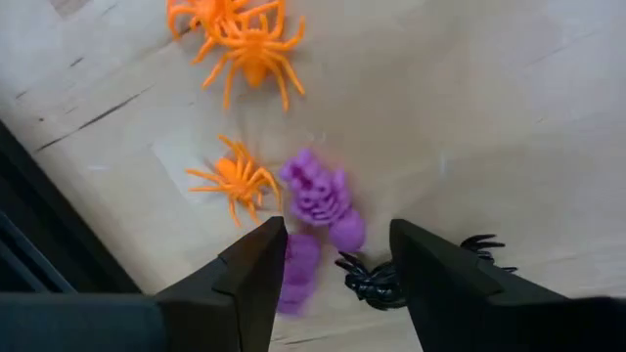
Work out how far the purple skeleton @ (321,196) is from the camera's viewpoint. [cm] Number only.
9.9
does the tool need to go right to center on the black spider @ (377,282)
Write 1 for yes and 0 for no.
1
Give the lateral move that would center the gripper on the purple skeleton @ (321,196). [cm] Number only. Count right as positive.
-0.8
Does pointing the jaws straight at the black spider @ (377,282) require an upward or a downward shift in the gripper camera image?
down
